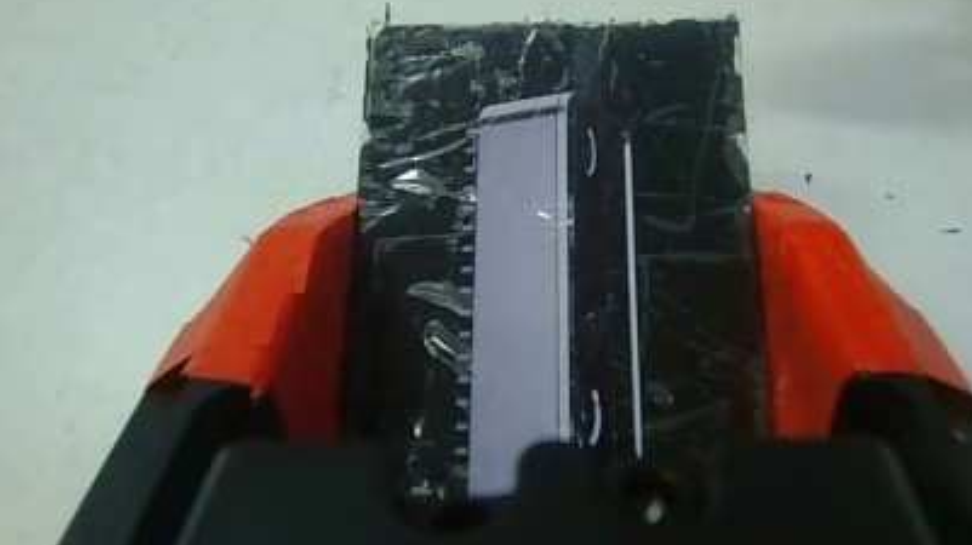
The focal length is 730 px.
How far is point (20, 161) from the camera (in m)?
0.170
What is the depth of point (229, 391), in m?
0.077
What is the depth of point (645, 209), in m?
0.108
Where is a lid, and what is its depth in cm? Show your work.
Location: (549, 243)
Opposite edges: (355, 264), (755, 258)
Apparent span = sqrt((755 - 355)^2 + (264 - 258)^2) = 400 px
Actual span: about 5.9 cm
Depth = focal length * actual span / apparent span = 730 * 5.9 / 400 = 10.8 cm
